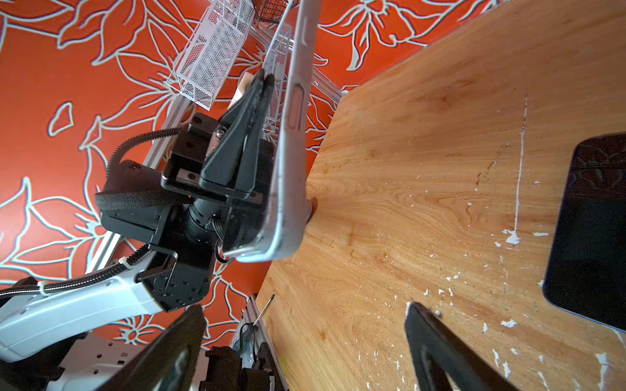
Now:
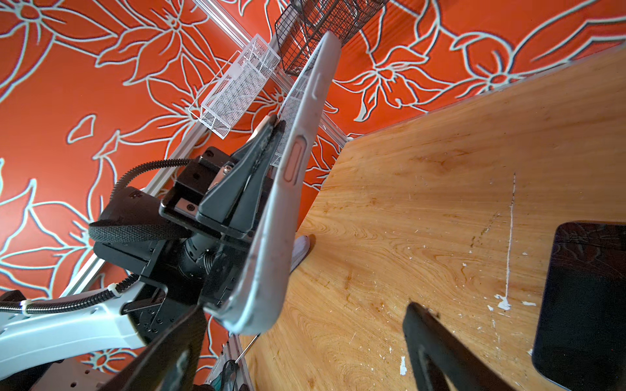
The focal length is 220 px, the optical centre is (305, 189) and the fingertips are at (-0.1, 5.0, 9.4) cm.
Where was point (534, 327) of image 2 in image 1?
[546, 258]
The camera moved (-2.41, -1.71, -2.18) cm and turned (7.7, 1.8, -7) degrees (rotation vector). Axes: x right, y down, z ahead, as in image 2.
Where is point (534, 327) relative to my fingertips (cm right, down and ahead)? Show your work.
Same point in image 1: (546, 258)
Lens distortion: small
Without the rotation = (546, 258) rotated by (-7.7, -1.8, 7) degrees = (533, 319)
Disparity in y = 319 - 327 = -8 px, too small to triangulate
Estimated depth ~ 21.7 cm
Right of the camera ~ 22.7 cm
Down from the camera ~ 12.8 cm
From the fingertips = (right, down, depth) - fingertips = (22.7, 12.8, 21.7) - (-0.1, 5.0, 9.4) = (22.8, 7.8, 12.3) cm
Between the fingers? no
